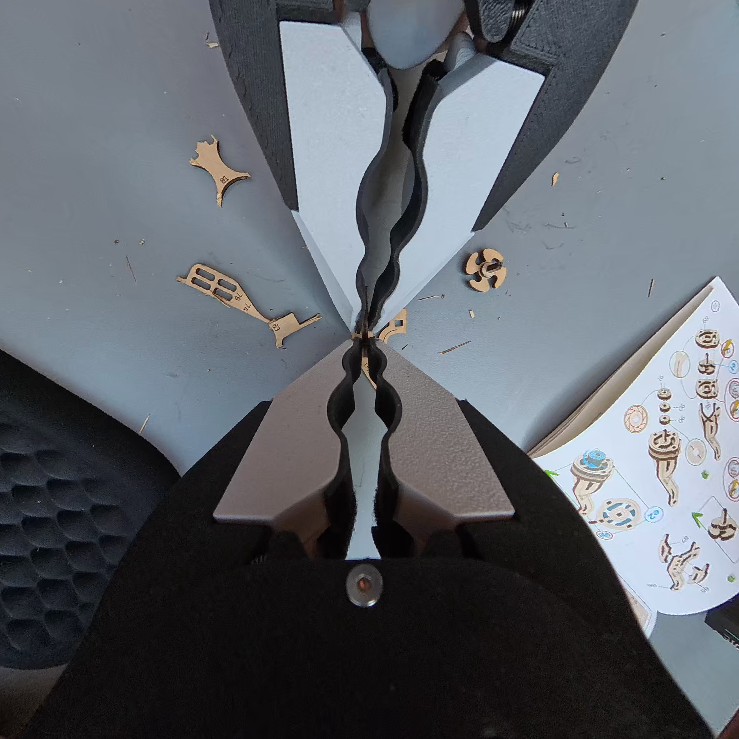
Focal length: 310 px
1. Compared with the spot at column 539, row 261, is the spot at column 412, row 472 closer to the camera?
yes
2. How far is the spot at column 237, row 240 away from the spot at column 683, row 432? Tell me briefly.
About 25.8cm apart.
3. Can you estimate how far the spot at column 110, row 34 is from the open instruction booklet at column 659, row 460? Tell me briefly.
About 34.0cm, straight-line.
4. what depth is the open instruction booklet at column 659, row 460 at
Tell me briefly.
Maybe 16.8cm.
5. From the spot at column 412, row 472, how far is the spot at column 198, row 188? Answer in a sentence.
It's about 16.4cm.
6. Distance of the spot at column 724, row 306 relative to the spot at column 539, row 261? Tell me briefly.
Close to 11.2cm.
